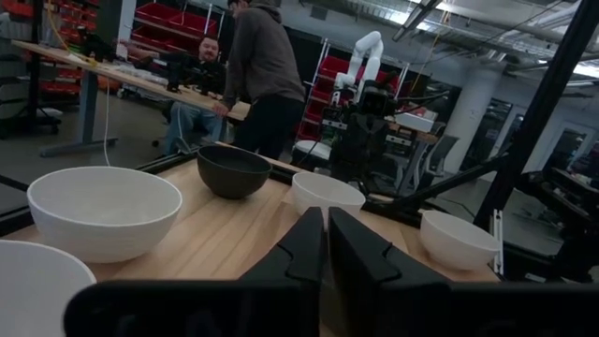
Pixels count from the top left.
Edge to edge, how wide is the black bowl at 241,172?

12.9 centimeters.

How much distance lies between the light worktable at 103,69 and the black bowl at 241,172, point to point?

254.6 centimeters.

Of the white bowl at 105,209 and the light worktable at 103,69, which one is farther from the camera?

The light worktable.

